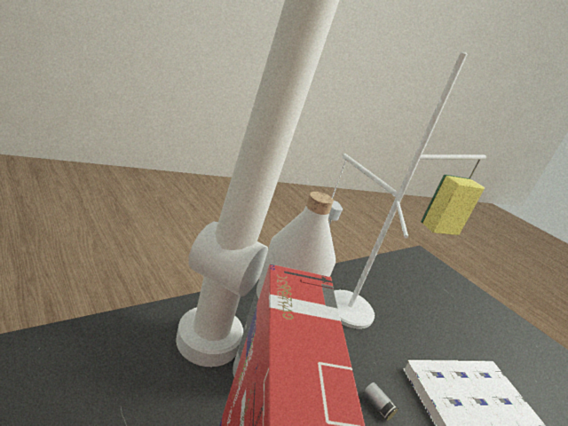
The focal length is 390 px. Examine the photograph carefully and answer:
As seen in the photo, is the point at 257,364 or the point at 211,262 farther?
the point at 211,262

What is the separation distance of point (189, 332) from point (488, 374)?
1.794 feet

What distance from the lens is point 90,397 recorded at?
19.53 inches

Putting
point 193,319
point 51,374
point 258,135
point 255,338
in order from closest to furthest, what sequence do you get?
point 255,338, point 258,135, point 51,374, point 193,319

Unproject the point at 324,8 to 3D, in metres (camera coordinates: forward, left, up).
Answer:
(0.425, -0.045, 0.225)

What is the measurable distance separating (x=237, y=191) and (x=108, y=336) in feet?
1.020

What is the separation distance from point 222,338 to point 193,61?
2.444 metres

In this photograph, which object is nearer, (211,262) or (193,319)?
(211,262)

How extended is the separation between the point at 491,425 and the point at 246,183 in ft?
1.768

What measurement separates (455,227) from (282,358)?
569 mm

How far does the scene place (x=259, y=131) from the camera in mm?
467

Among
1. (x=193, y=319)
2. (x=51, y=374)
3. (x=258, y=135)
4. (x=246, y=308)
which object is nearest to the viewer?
(x=258, y=135)

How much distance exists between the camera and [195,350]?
568mm

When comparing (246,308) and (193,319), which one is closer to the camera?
(193,319)

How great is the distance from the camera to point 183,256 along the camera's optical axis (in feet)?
6.830

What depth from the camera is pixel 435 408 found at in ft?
2.003

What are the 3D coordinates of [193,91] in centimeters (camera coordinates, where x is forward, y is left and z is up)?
(274.3, 64.0, 86.1)

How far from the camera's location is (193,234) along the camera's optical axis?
90.12 inches

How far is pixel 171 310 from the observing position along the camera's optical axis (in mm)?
667

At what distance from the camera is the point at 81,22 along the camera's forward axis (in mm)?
2307

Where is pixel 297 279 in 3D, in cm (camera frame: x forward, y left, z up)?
(32.5, -1.2, -5.6)

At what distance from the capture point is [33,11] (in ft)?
7.227

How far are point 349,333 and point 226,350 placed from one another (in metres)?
0.265
